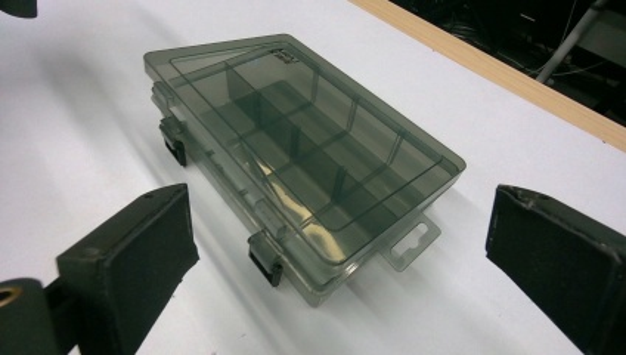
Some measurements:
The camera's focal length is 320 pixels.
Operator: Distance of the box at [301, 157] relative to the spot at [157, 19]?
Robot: About 11.0 inches.
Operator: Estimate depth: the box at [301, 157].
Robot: About 9.6 inches.
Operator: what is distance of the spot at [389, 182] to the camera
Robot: About 10.1 inches.
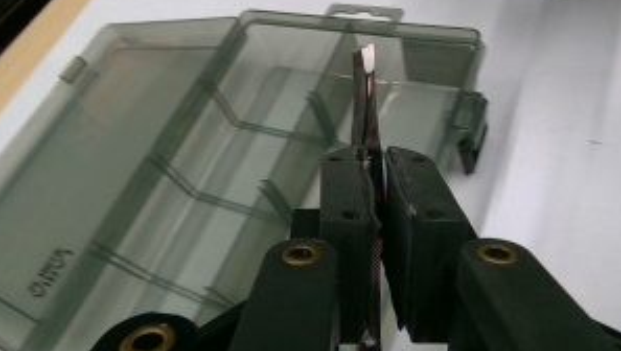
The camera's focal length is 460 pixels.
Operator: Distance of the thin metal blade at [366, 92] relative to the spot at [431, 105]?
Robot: About 5.3 inches.
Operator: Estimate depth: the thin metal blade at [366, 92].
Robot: About 4.3 inches.
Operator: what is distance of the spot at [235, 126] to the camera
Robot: About 10.4 inches.
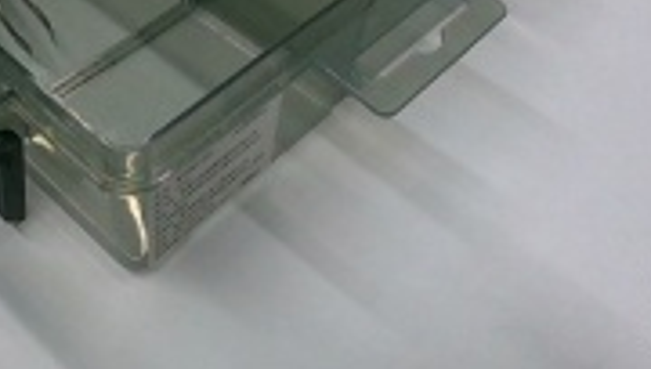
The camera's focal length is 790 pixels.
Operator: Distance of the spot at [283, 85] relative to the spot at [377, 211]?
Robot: About 1.6 inches.
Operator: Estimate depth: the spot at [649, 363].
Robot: About 6.3 inches.
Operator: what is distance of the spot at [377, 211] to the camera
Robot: About 6.7 inches.
